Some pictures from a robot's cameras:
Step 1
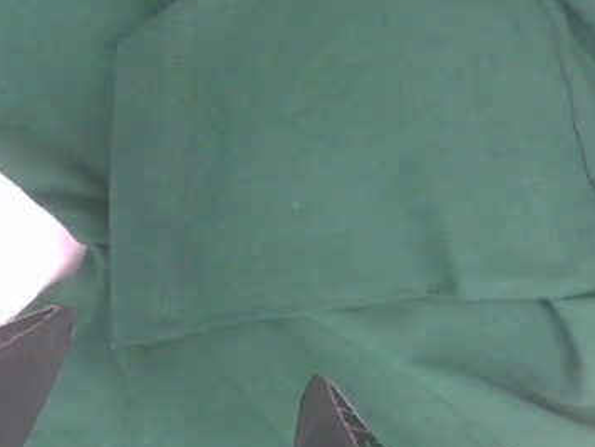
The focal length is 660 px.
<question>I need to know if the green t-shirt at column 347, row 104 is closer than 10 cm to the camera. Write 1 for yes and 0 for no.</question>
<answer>0</answer>
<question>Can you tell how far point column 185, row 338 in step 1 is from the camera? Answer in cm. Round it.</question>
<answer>24 cm</answer>
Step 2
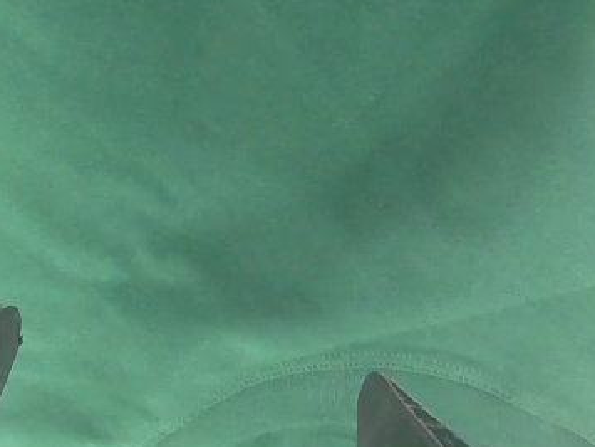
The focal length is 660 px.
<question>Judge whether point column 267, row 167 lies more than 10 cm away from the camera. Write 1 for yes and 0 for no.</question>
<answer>1</answer>
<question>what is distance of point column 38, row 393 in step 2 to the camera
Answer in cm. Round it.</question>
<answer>22 cm</answer>
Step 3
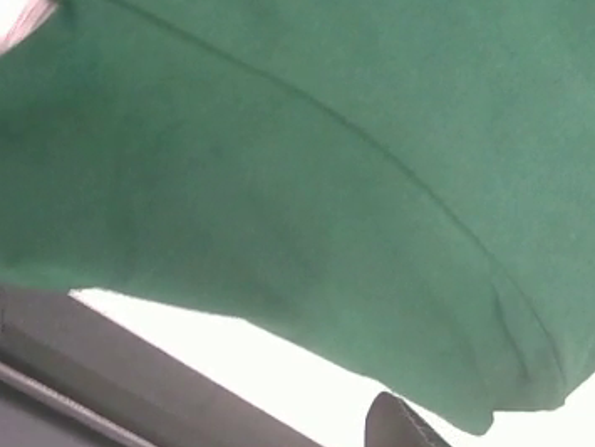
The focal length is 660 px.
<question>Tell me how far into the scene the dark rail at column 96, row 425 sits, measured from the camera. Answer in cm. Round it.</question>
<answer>21 cm</answer>
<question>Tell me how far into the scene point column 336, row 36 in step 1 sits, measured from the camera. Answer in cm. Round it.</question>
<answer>24 cm</answer>
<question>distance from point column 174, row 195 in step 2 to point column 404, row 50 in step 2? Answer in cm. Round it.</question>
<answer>7 cm</answer>
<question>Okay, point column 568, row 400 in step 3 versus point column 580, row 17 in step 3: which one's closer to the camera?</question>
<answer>point column 580, row 17 in step 3</answer>
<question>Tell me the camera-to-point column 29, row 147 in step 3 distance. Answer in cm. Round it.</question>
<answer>17 cm</answer>
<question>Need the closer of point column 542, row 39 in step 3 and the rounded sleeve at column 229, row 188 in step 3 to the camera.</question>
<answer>the rounded sleeve at column 229, row 188 in step 3</answer>
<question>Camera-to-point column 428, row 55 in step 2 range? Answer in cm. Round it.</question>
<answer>17 cm</answer>
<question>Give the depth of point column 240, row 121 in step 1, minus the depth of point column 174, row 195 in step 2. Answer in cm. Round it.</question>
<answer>5 cm</answer>
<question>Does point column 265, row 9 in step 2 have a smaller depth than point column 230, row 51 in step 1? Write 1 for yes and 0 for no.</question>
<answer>1</answer>
